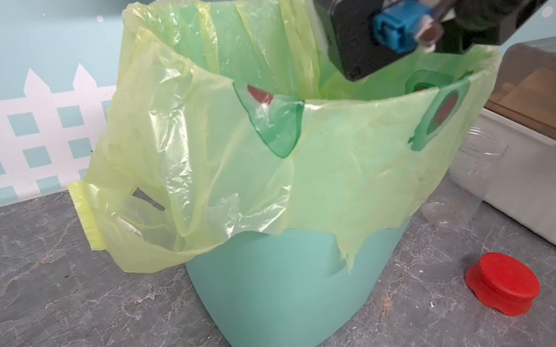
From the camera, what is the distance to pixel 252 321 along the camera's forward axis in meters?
0.232

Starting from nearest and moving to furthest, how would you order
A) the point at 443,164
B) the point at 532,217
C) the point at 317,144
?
the point at 317,144, the point at 443,164, the point at 532,217

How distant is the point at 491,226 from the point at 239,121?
511mm

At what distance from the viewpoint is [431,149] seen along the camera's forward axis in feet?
0.602

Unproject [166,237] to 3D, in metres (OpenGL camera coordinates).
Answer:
(-0.061, -0.033, -0.163)

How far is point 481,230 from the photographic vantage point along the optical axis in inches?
19.13

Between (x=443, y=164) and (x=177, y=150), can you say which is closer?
(x=177, y=150)

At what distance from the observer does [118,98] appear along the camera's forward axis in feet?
0.583

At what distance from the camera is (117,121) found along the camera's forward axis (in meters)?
0.172

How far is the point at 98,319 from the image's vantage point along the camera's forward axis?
305 mm

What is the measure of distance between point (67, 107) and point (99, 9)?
0.450ft

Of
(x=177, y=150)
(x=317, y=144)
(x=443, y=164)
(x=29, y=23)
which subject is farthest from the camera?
(x=29, y=23)

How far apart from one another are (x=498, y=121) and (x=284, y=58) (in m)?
0.369

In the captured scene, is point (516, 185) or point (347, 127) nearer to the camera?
point (347, 127)

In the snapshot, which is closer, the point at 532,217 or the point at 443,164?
the point at 443,164

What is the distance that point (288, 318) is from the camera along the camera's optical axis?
0.225 m

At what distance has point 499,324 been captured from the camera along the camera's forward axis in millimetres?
358

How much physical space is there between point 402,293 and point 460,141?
22.5 centimetres

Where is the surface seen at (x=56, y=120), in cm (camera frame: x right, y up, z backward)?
(-32.9, 7.3, -44.9)

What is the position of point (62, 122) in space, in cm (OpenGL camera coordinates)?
(-32.4, 7.1, -45.4)

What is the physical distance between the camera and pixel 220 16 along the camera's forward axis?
276 millimetres

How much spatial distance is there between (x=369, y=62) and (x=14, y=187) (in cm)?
55.0

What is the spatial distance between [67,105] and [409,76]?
0.455 metres
